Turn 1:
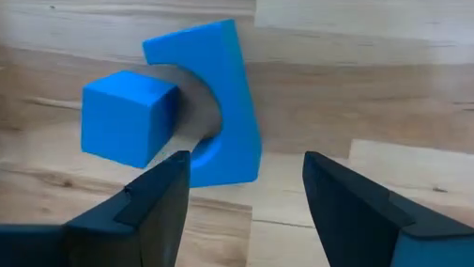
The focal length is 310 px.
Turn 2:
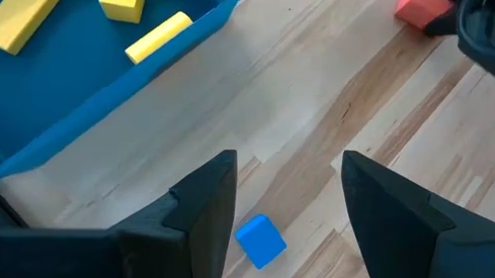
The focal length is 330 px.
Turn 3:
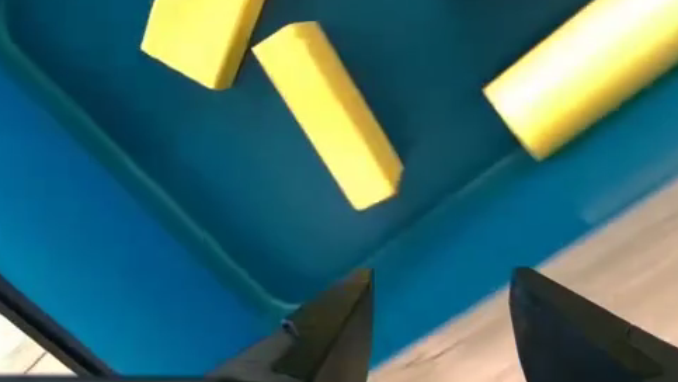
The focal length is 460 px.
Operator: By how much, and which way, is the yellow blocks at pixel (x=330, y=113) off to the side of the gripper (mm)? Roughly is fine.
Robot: 34 mm left, roughly.
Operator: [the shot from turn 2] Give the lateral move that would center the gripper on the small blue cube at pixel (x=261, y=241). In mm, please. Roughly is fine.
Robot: About 14 mm left.
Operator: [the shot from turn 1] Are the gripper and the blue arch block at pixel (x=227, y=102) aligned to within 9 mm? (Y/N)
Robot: N.
